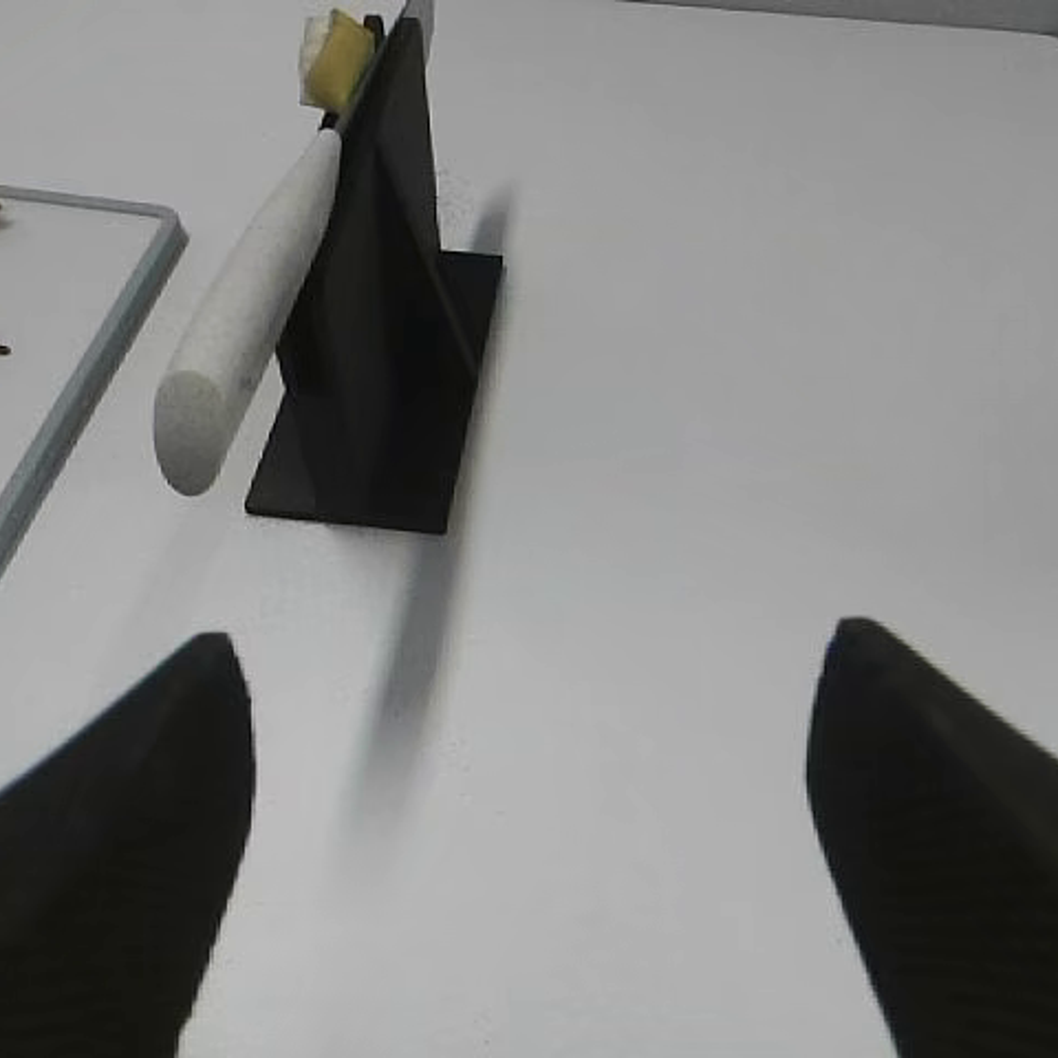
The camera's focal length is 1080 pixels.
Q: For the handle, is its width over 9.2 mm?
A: yes
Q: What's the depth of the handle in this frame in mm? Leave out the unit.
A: 293
